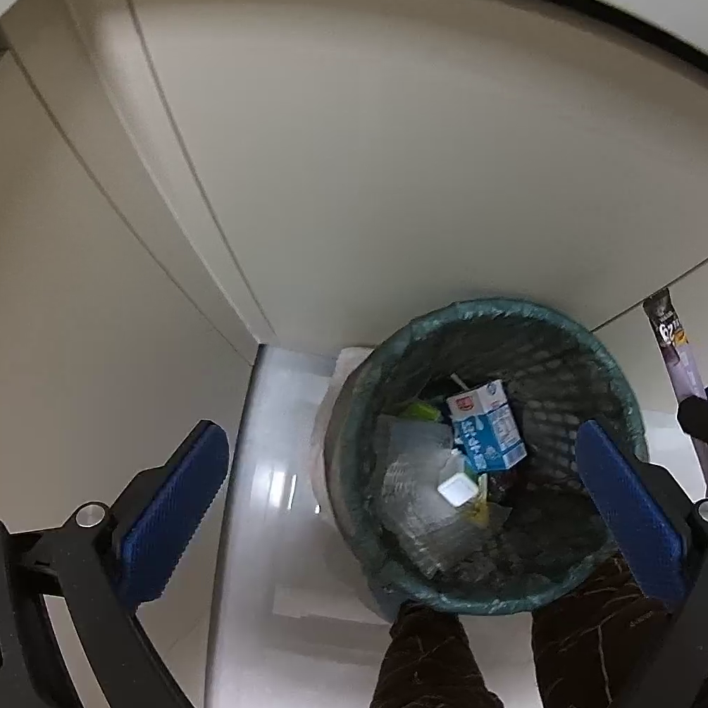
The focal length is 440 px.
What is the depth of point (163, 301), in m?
0.353
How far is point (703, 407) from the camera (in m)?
0.156
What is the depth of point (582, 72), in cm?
15.6
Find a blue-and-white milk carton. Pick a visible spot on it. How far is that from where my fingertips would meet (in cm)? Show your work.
Where the fingertips would meet: pixel (398, 421), depth ≈ 13.1 cm
Blue-and-white milk carton: pixel (485, 425), depth ≈ 50.4 cm
Forward = object depth - fingertip depth = 50.4 - 13.1 = 37.3 cm
Right of the fingertips ≈ 10.4 cm
Down from the fingertips ≈ 10.7 cm
Distance = √(forward² + right² + down²) = √(37.3² + 10.4² + 10.7²) = 40.2 cm
